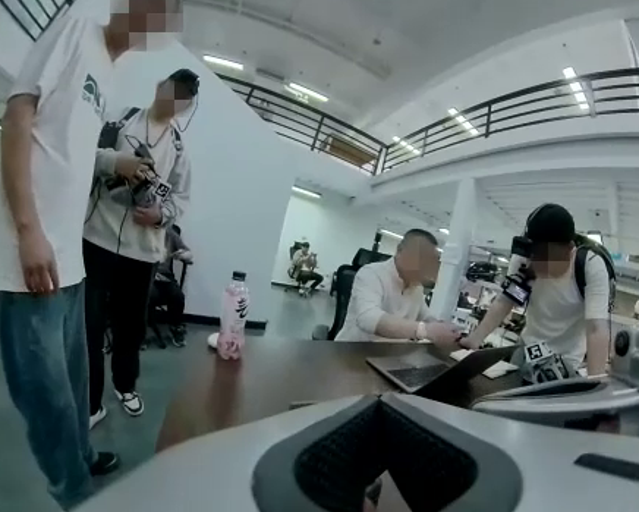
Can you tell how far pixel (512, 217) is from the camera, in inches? ~119.1in.
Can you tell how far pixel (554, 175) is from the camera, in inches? ~53.5in.
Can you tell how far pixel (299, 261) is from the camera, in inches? ~185.1in.
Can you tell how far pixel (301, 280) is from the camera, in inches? ~184.6in.
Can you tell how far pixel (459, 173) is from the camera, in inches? ~92.7in.
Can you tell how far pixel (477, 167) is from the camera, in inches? ~83.1in.
